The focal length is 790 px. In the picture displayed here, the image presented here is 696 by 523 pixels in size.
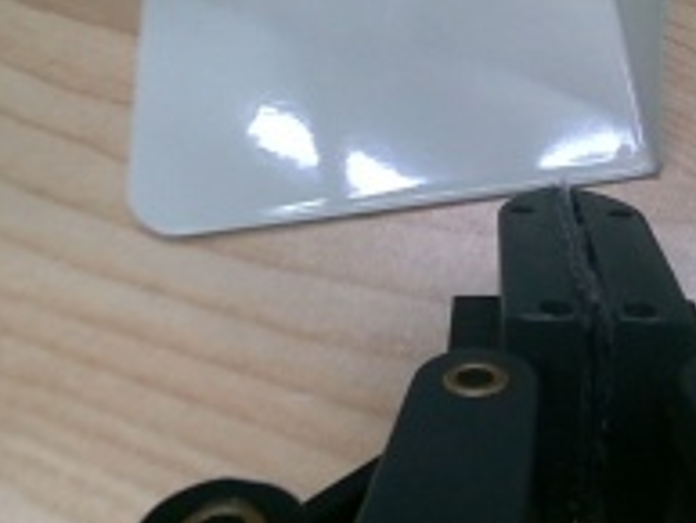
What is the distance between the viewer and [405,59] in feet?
0.449

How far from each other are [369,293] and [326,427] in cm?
2.1

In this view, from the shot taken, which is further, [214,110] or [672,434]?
[214,110]

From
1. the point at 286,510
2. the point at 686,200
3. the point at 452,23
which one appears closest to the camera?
the point at 286,510

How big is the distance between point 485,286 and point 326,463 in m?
0.034

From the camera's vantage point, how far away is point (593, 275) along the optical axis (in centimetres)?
8.3

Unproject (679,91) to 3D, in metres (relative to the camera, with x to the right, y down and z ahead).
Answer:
(0.056, -0.029, 0.124)

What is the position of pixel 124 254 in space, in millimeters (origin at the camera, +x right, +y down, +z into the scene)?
(-34, -1, 133)

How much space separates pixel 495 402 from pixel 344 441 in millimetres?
50

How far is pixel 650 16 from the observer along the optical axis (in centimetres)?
13.0

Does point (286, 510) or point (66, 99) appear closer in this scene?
point (286, 510)

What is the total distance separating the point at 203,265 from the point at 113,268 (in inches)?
0.57

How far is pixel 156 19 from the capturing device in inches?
5.96

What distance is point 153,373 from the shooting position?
124 mm

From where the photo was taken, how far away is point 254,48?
0.473 ft

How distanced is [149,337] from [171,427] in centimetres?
1.5

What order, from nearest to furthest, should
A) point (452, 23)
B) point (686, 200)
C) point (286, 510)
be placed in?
1. point (286, 510)
2. point (686, 200)
3. point (452, 23)

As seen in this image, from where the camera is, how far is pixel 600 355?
7.5 cm

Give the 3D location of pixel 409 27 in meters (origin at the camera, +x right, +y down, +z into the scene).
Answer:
(0.011, -0.042, 0.140)

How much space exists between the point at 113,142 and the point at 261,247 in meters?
0.035

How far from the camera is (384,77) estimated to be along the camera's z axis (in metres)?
0.136

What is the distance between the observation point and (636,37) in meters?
0.129

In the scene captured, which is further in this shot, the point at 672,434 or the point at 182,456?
the point at 182,456
